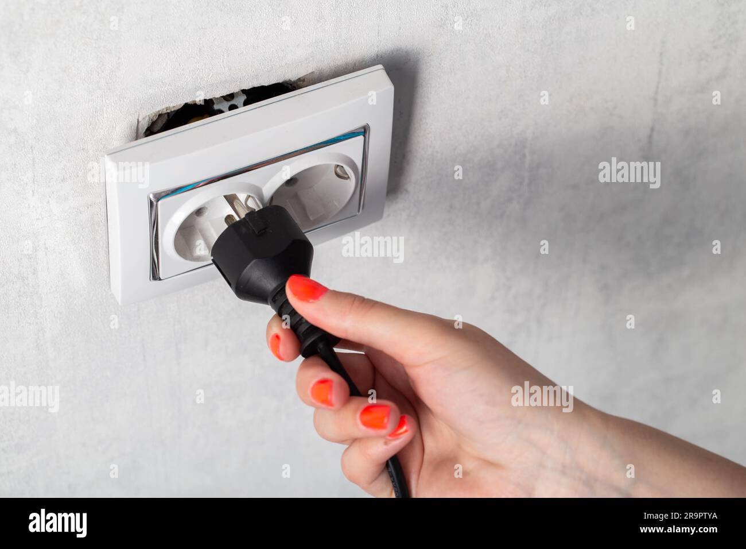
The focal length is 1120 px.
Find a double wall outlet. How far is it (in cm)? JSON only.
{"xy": [250, 170], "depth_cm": 50.2}
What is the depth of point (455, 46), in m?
0.53
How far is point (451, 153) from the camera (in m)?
0.58
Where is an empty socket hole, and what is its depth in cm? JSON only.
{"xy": [315, 194], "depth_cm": 55.4}
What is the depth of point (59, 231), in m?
0.52
